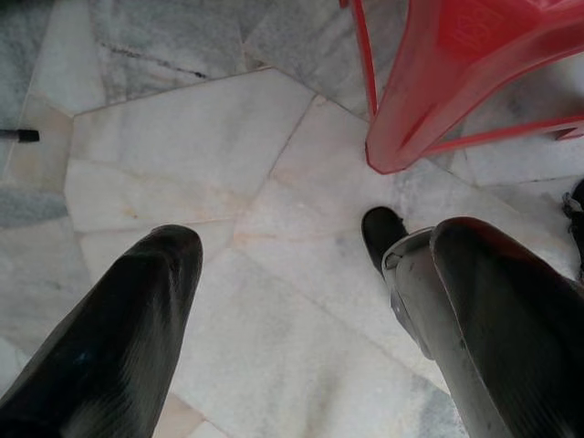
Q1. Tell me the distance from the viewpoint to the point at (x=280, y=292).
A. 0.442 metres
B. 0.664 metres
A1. B.

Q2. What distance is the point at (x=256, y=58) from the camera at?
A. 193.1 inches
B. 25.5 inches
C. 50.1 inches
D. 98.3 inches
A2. B.

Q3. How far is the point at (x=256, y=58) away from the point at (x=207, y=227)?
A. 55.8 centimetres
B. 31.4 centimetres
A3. B.

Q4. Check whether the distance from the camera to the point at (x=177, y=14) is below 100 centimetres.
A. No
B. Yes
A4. B.

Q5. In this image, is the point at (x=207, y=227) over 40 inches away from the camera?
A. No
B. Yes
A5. A.

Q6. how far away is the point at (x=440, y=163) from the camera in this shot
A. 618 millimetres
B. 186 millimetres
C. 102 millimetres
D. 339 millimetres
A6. A.

